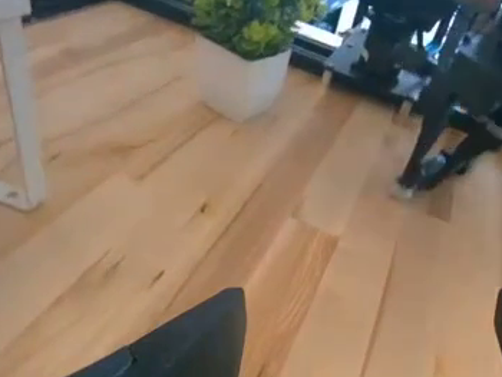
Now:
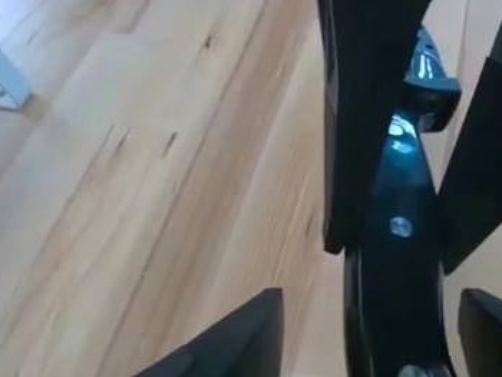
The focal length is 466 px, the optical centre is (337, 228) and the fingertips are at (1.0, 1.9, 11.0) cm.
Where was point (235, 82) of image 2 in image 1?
[220, 245]
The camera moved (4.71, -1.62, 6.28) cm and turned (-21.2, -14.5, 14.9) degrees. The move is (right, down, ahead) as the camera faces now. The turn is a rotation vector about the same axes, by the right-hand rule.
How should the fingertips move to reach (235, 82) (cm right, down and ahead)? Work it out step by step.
Match in image 1: (220, 245)
Lens distortion: small
With the camera's turn undone = (220, 245) rotated by (21.2, 14.5, -14.9) degrees = (323, 85)
Shift in x = 323 - 235 = 88 px
Pixels from centre = 323 - 337 = -14 px
Depth = (focal length × move right - pixels from centre × move ahead) / shift = (466 × 4.71 - (-14) × 6.28) / 88 = (2194.86 - (-87.92)) / 88 = 2282.78 / 88 = 25.9 cm
Right of the camera = (x - centre x) × depth / focal length = (235 - 337) × 25.9 / 466 = -5.7 cm
Down from the camera = (y - centre y) × depth / focal length = (82 - 228) × 25.9 / 466 = -8.1 cm
From the fingertips = (right, down, depth) - fingertips = (-5.7, -8.1, 25.9) - (1.0, 1.9, 11.0) = (-6.7, -10.0, 14.9) cm
Would the fingertips close on that exact spot? no
